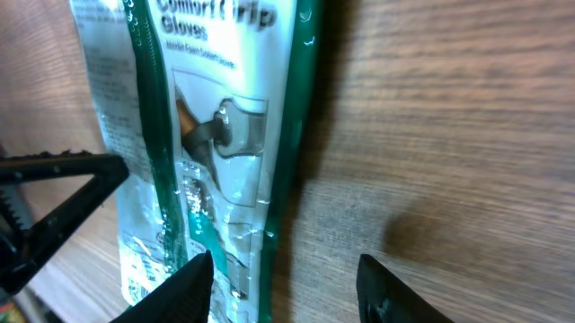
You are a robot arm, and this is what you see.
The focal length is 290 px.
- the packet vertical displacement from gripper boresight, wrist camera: up: 6.1 cm
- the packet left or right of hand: left
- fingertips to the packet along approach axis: 2.6 cm
